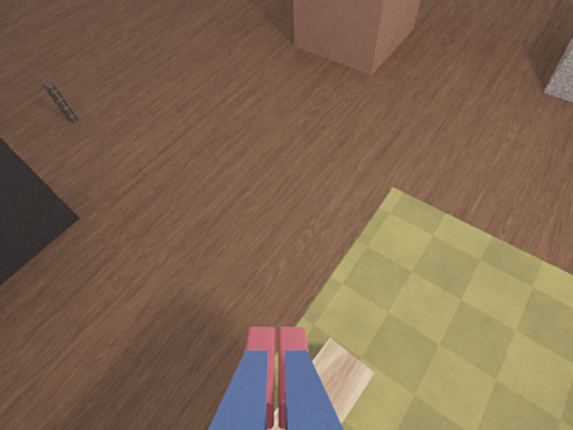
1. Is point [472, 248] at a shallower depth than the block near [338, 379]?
no
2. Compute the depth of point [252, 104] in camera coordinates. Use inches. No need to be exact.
71 inches
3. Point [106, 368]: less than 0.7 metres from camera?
no
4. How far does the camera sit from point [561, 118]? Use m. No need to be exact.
1.65 metres
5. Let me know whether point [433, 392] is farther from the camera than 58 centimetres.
no
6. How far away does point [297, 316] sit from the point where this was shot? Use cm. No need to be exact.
121 centimetres
